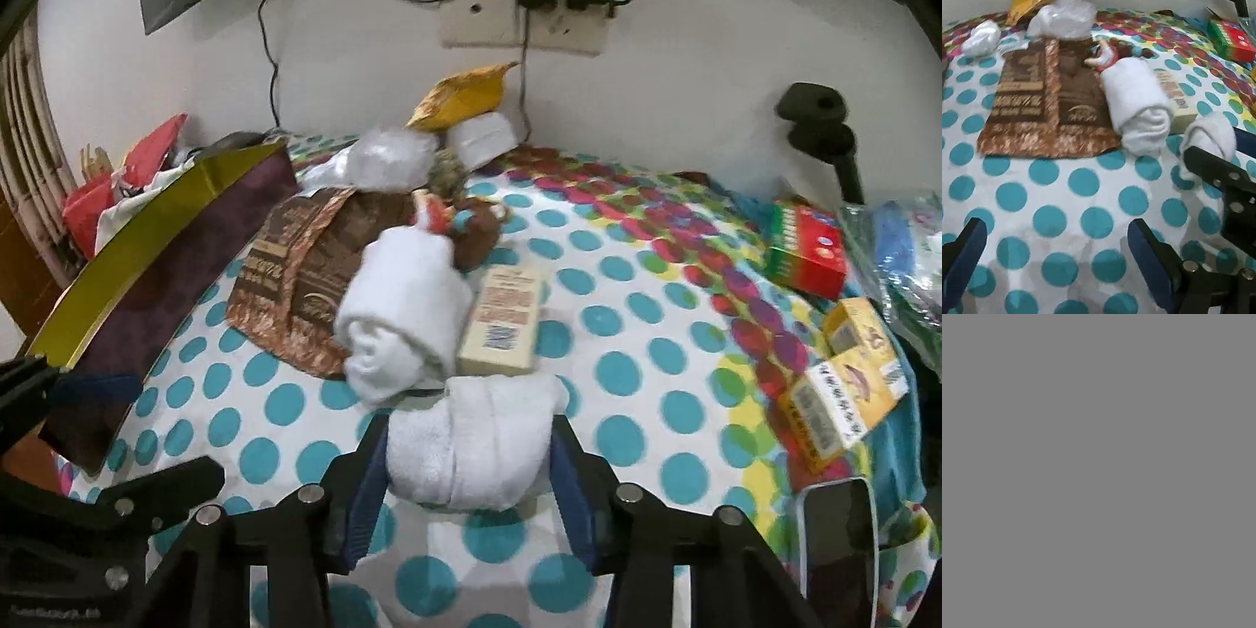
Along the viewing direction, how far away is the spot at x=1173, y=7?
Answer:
approx. 378 mm
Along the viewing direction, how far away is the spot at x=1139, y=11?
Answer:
approx. 373 mm
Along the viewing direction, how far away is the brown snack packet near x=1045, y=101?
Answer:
approx. 163 mm
